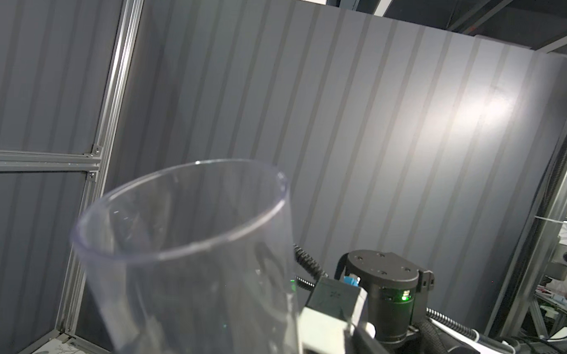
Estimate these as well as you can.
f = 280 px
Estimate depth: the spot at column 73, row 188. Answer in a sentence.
The camera is 63.4 centimetres from the spot at column 73, row 188.
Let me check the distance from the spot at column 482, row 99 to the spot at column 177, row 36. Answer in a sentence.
I'd say 70.6 centimetres.
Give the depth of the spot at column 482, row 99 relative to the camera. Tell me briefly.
Roughly 65.5 centimetres.
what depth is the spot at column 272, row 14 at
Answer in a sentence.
Its depth is about 66.1 centimetres.
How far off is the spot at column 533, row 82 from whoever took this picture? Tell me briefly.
Somewhere near 65.2 centimetres.
